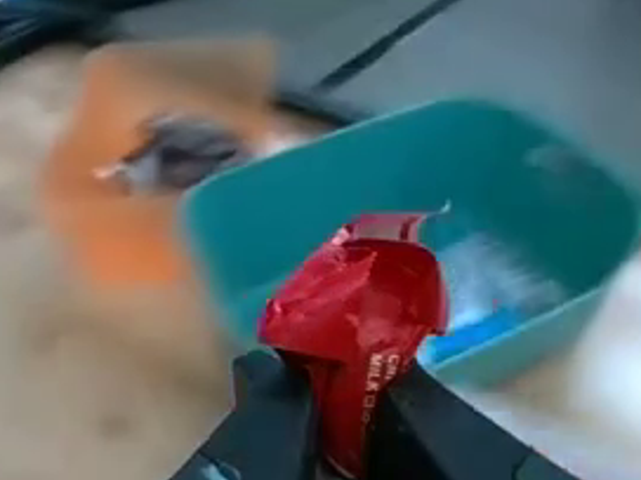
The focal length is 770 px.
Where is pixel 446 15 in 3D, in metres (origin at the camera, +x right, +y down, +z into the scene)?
(0.434, -0.779, 2.711)

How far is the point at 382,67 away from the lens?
8.031ft

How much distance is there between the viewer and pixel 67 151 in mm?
456

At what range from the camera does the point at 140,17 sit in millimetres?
2797

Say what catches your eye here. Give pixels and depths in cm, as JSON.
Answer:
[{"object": "red candy", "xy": [352, 328], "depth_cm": 9.4}]

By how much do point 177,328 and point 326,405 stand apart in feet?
1.105

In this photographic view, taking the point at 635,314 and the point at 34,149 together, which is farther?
the point at 34,149

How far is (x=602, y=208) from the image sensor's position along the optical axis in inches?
15.25

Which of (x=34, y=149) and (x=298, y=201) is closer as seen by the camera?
(x=298, y=201)

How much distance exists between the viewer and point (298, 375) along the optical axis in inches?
3.80

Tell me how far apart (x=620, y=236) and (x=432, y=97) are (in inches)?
77.95

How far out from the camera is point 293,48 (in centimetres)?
255.6

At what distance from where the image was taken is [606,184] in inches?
15.13

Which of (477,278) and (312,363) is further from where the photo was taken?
(477,278)

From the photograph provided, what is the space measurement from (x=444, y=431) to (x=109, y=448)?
0.314 metres

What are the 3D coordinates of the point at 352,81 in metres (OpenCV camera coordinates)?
(0.095, -0.489, 2.390)

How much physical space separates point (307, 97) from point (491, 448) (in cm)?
51.3

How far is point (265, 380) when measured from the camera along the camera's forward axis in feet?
0.311
